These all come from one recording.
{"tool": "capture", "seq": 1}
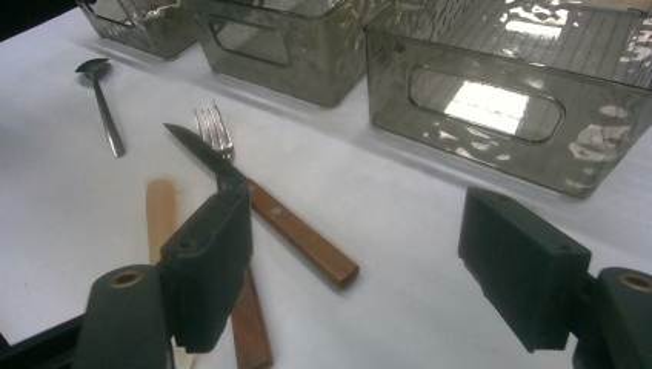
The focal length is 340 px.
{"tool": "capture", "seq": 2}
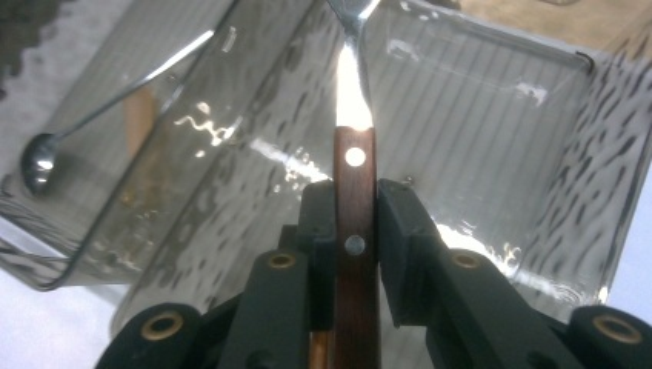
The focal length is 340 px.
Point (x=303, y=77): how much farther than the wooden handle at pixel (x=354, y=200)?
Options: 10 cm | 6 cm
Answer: 10 cm
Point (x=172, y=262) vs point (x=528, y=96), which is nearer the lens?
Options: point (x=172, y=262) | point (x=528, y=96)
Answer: point (x=172, y=262)
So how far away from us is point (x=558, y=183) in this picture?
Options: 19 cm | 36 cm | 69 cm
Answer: 19 cm
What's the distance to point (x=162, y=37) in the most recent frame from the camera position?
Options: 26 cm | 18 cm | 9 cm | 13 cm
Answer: 26 cm
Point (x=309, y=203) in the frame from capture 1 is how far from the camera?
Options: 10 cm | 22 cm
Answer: 22 cm
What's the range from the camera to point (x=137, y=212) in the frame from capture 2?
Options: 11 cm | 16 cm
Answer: 16 cm
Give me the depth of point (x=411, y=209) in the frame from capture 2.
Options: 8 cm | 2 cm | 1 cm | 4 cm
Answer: 8 cm
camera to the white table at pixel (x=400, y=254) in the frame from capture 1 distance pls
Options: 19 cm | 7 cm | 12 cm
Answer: 19 cm
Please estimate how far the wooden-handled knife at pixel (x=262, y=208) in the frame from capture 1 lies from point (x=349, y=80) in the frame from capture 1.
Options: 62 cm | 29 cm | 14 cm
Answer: 14 cm
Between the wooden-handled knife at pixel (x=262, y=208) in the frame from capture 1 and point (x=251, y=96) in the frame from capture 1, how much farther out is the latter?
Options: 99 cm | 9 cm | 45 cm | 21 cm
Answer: 9 cm
